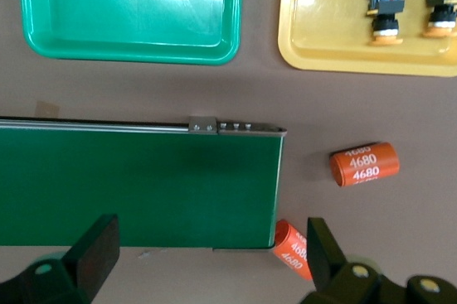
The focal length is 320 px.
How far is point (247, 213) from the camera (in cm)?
39.6
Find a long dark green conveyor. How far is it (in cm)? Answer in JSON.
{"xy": [126, 181], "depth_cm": 37.3}
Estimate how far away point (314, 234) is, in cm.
13.1
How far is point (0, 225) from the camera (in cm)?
37.4
